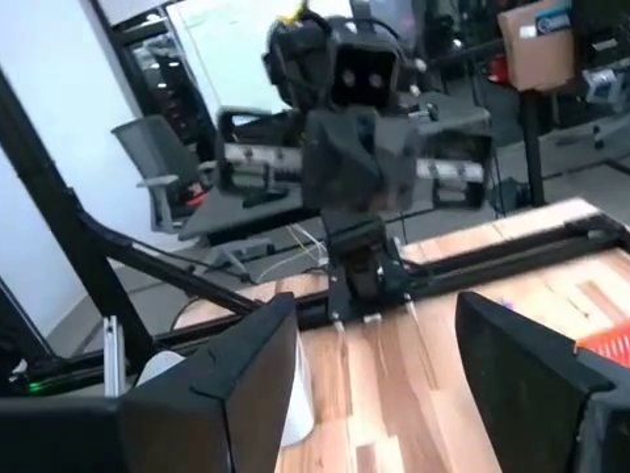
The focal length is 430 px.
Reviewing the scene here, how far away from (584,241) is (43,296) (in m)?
3.111

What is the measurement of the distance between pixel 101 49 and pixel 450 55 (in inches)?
106.68

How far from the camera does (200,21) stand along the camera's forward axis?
2.866 meters

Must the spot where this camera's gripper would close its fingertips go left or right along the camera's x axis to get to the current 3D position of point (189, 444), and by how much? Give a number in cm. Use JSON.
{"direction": "left", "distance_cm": 3.2}

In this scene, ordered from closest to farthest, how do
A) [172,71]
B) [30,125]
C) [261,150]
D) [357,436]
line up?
[261,150], [357,436], [30,125], [172,71]

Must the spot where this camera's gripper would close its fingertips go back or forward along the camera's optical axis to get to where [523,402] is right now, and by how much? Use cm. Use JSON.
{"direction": "back", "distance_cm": 3.6}

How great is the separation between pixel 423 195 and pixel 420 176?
1.6 cm

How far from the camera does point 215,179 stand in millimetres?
293

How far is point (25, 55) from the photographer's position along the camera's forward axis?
2850mm

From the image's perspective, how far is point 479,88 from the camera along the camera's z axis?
325.1 cm

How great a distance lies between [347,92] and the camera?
29.3 cm

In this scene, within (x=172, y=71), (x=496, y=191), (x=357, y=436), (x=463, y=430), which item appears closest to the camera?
(x=463, y=430)

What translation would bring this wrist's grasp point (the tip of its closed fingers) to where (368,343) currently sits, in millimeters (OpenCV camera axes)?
(55, 125, 460)

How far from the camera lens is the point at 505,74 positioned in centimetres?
230.6

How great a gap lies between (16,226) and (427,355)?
113.69 inches

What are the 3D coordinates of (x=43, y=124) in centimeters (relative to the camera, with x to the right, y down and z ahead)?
(-178.8, -74.3, 290.9)

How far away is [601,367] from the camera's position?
0.064 m

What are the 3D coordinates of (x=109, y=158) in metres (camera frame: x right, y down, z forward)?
(-1.543, -0.590, 3.298)

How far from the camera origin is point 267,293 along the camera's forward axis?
0.783 metres

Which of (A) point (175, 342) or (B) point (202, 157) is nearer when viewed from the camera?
(A) point (175, 342)

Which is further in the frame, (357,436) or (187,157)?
(187,157)

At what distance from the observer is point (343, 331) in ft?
1.996

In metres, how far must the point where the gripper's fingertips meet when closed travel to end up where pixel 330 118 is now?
0.181

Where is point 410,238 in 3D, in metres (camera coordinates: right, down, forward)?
(0.594, 0.012, 2.604)

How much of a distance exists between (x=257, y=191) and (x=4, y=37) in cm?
332.8

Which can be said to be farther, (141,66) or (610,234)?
(141,66)
